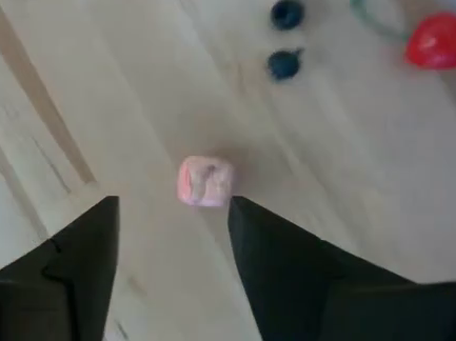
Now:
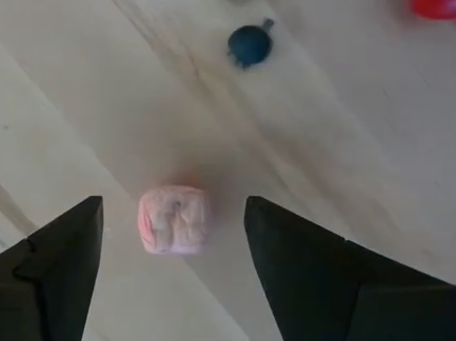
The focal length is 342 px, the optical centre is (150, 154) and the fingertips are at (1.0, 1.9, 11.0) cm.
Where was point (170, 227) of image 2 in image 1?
[203, 184]
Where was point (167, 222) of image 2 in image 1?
[202, 180]
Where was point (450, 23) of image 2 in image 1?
[434, 72]
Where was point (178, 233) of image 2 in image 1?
[209, 189]
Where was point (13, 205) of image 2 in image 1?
[81, 159]
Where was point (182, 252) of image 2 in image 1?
[209, 204]
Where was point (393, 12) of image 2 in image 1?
[392, 58]
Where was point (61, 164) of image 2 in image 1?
[125, 132]
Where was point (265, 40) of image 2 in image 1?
[296, 63]
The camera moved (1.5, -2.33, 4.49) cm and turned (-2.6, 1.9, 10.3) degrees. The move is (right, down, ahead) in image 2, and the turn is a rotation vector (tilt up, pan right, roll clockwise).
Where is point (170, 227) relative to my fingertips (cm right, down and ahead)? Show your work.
Same point in image 1: (203, 184)
Lens distortion: small
Corrected for the turn = (203, 184) rotated by (2.6, -1.9, -10.3) degrees = (194, 160)
Parallax in y = 160 − 227 = -67 px
Pixels from centre = 160 − 154 = 6 px
Depth = (focal length × move down − pixels from centre × move ahead) / parallax = (342 × (-2.33) − 6 × 4.49) / (-67) = (-796.86 − 26.94) / (-67) = -823.8 / (-67) = 12.3 cm
Right of the camera = (x − centre x) × depth / focal length = (170 − 150) × 12.3 / 342 = 0.7 cm
Down from the camera = (y − centre y) × depth / focal length = (227 − 154) × 12.3 / 342 = 2.6 cm
From the fingertips = (right, down, depth) − fingertips = (0.7, 2.6, 12.3) − (1.0, 1.9, 11.0) = (-0.3, 0.7, 1.3) cm
Between the fingers? maybe
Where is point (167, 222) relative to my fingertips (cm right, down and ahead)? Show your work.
Same point in image 1: (202, 180)
Lens distortion: small
Corrected for the turn = (202, 180) rotated by (2.6, -1.9, -10.3) degrees = (193, 156)
Parallax in y = 156 − 222 = -66 px
Pixels from centre = 156 − 154 = 2 px
Depth = (focal length × move down − pixels from centre × move ahead) / parallax = (342 × (-2.33) − 2 × 4.49) / (-66) = (-796.86 − 8.98) / (-66) = -805.84 / (-66) = 12.2 cm
Right of the camera = (x − centre x) × depth / focal length = (167 − 150) × 12.2 / 342 = 0.6 cm
Down from the camera = (y − centre y) × depth / focal length = (222 − 154) × 12.2 / 342 = 2.4 cm
From the fingertips = (right, down, depth) − fingertips = (0.6, 2.4, 12.2) − (1.0, 1.9, 11.0) = (-0.4, 0.5, 1.2) cm
Between the fingers? maybe
